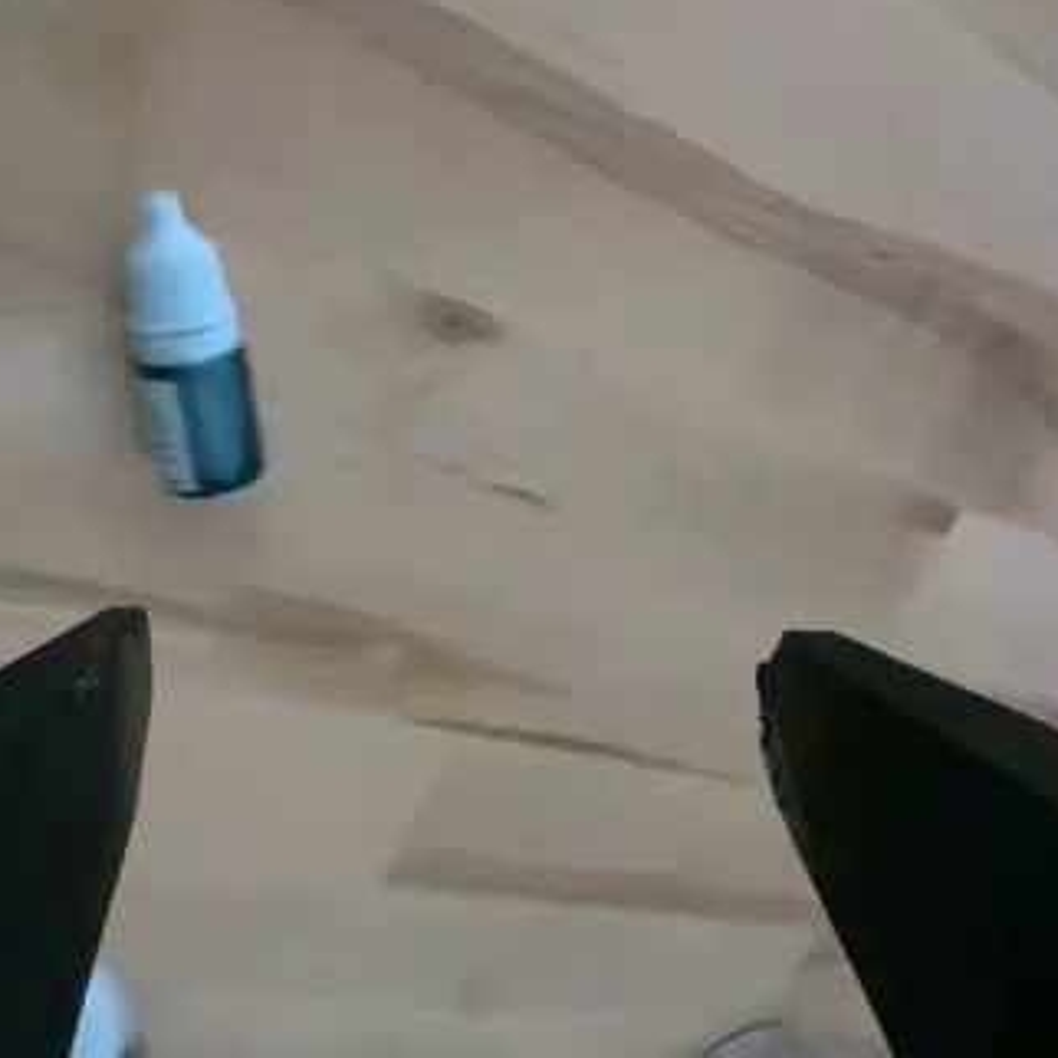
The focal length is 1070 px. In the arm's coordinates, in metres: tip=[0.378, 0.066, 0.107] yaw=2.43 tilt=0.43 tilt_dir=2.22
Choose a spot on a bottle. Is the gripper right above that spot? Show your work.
Bottle: pixel (188, 363)
Where the gripper would land: (224, 396)
Gap right in the image ~ -0.005 m
Gap up in the image ~ 0.006 m
Image right, in the arm's axes = (cos(yaw), sin(yaw)) = (cos(2.43), sin(2.43)) = (-0.757, 0.653)
Image up, in the arm's axes = (-sin(yaw), cos(yaw)) = (-0.653, -0.757)
Move = gap right * image right + gap up * image up = -0.005 * (-0.757, 0.653) + 0.006 * (-0.653, -0.757) = (0.000, -0.008) m
New position = tip + move = (0.378, 0.066) + (0.000, -0.008) = (0.378, 0.058) m
Distance to move = sqrt(0.000**2 + (-0.008)**2) = 0.008 m
Lined up (within 0.02 m)? 0.008 < 0.02, so yes
